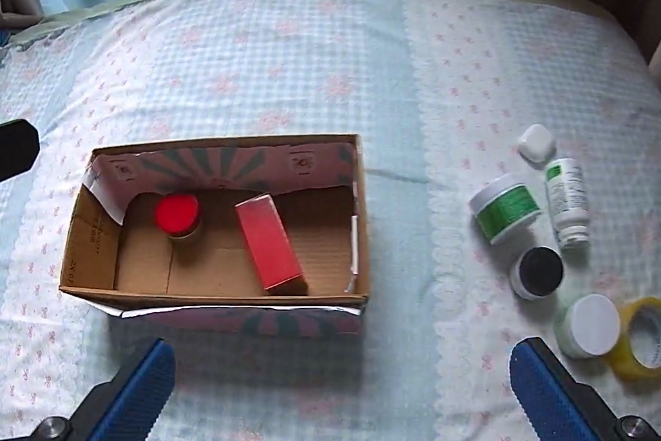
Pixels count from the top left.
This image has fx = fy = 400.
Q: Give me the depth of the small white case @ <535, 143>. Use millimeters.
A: ~470 mm
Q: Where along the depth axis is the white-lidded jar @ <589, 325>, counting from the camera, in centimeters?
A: ~35.6 cm
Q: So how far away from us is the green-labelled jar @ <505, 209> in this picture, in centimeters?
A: ~39.0 cm
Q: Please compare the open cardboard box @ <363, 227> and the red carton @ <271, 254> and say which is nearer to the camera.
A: The open cardboard box
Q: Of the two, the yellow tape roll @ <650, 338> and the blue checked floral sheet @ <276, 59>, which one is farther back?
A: The blue checked floral sheet
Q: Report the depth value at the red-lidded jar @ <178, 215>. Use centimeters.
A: ~42.0 cm
